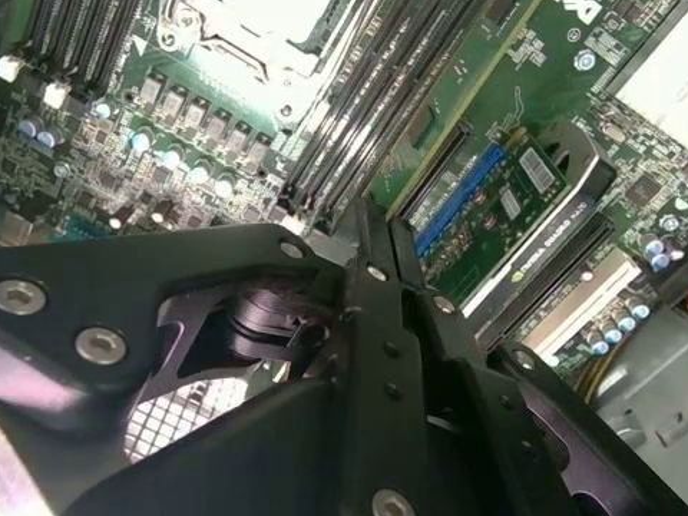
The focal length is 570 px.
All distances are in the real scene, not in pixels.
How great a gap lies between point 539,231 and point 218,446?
0.151 m

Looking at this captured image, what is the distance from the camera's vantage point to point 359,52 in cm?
23.3

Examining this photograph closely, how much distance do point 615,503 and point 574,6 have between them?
19.1 centimetres

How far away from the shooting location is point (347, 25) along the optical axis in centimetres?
22.6

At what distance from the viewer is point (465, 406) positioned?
0.098 metres

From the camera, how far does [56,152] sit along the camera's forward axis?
26.4cm

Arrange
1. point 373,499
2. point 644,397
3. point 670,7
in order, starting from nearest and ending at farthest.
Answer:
point 373,499 < point 670,7 < point 644,397

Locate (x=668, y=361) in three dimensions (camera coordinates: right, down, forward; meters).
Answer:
(0.154, 0.049, 0.269)

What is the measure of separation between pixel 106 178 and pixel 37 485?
22.9cm

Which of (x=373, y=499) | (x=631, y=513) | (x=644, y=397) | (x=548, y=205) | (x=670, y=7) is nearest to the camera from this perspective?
(x=373, y=499)

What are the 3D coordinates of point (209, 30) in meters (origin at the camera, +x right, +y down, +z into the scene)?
(-0.054, -0.092, 0.230)

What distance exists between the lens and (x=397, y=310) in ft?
0.385

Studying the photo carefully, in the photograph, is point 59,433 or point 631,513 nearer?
point 59,433

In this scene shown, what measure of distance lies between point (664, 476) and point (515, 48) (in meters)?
0.191

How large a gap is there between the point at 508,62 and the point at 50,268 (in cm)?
20.4

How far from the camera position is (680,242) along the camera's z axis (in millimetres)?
268

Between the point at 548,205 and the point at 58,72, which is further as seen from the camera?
the point at 58,72

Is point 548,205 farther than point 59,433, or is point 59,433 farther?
point 548,205

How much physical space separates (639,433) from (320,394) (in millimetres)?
231

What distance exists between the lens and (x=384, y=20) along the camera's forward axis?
0.741 feet

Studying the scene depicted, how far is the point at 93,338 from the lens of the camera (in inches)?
2.87

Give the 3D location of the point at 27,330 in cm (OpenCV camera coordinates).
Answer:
(-3.9, 0.9, 6.9)

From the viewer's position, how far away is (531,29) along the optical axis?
0.226 meters
